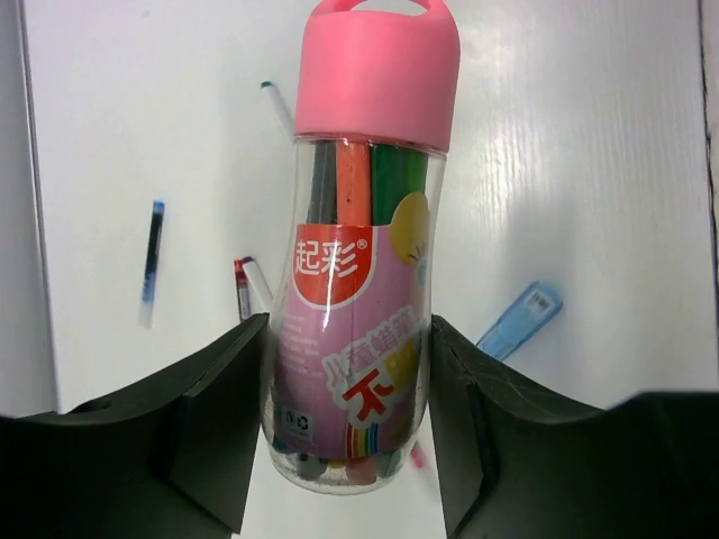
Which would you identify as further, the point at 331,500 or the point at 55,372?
the point at 55,372

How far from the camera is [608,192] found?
0.973 feet

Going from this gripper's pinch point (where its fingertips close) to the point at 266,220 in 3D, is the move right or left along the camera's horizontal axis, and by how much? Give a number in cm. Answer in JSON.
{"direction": "left", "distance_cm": 8.5}

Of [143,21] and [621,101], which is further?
[143,21]

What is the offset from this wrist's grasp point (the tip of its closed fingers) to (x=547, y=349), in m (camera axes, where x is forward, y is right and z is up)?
(0.169, 0.140, -0.039)

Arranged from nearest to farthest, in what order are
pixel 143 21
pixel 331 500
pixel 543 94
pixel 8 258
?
pixel 543 94 < pixel 331 500 < pixel 143 21 < pixel 8 258

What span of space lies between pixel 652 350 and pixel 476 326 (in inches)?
4.56

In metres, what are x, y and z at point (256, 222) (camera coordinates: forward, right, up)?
(0.422, -0.103, 0.045)

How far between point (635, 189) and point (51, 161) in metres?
0.645

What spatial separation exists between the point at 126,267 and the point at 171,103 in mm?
192

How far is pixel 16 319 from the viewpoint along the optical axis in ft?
1.949

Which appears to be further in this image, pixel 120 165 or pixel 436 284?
pixel 120 165

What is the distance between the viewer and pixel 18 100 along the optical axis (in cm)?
59.9

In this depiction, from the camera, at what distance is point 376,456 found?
0.119 metres

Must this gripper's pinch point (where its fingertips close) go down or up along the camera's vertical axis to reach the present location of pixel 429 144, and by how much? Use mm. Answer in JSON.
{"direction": "up", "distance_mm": 51}

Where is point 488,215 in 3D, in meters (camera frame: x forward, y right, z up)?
(0.331, 0.094, 0.041)

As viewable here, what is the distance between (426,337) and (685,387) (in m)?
0.252

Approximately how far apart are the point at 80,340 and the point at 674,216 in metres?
0.629

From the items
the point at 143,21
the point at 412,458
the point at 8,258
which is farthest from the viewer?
the point at 8,258

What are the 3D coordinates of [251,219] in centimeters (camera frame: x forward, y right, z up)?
(42.5, -10.9, 4.9)

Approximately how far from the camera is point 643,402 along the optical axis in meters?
0.038

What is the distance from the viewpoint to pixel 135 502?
2.53 inches

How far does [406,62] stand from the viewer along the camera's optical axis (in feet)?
0.354

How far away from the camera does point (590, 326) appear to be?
305 mm

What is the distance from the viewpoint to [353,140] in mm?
113

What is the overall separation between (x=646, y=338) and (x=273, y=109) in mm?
355

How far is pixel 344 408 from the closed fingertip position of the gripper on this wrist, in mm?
38
